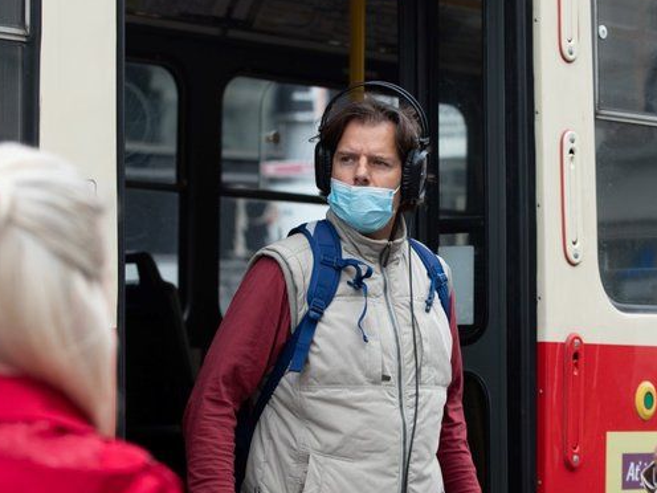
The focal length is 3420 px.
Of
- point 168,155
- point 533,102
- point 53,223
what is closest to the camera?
point 53,223

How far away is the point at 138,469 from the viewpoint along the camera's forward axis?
11.1ft

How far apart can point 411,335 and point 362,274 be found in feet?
0.55

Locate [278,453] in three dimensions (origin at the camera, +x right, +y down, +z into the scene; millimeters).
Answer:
(-98, 410, 6770)

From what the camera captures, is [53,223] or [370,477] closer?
[53,223]

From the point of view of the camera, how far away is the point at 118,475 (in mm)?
3349

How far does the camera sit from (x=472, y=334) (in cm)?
845

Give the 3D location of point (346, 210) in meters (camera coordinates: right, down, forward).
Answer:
(0.04, -0.07, 6.98)

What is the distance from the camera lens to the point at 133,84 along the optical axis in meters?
12.5

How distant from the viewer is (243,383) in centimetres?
671

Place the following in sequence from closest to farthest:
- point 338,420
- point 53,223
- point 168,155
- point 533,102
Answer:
point 53,223 → point 338,420 → point 533,102 → point 168,155

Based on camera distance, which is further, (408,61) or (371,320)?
(408,61)

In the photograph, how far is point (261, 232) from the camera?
1308cm

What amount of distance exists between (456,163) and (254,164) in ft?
12.5

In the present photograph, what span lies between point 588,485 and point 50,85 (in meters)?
2.38

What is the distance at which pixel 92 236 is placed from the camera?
3459mm

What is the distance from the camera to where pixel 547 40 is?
27.6ft

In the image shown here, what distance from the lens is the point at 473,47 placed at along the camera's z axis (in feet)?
29.7

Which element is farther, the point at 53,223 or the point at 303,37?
the point at 303,37

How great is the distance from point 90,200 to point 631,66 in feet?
18.3

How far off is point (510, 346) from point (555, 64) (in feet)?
2.36

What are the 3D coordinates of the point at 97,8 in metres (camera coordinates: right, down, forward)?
(-0.45, -0.46, 6.68)

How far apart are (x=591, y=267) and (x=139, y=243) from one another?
4251 millimetres
